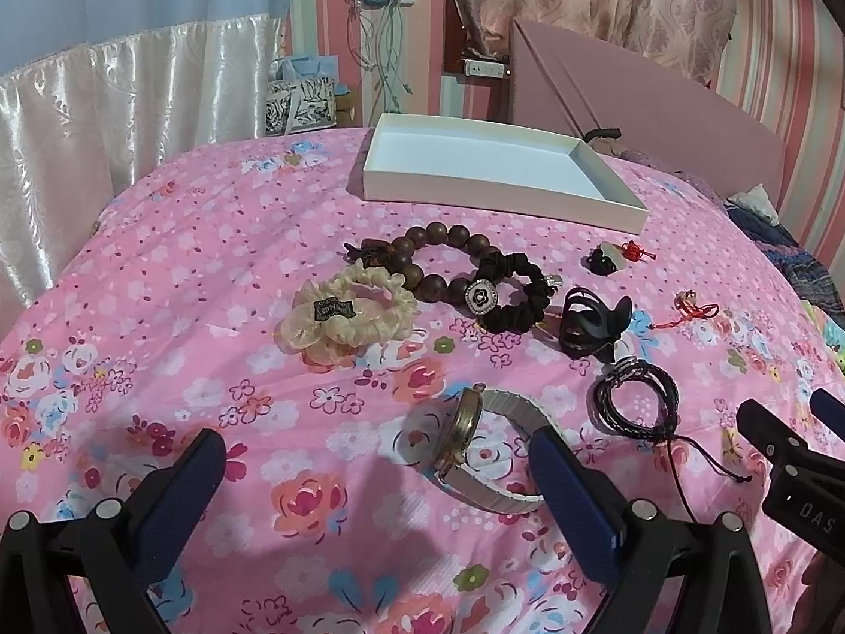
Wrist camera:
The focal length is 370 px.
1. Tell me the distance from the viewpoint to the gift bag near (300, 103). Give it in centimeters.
81.5 cm from the camera.
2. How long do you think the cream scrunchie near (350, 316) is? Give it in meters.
It comes to about 0.088 m.
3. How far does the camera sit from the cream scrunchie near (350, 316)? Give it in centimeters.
The camera is 23.4 cm from the cream scrunchie near (350, 316).
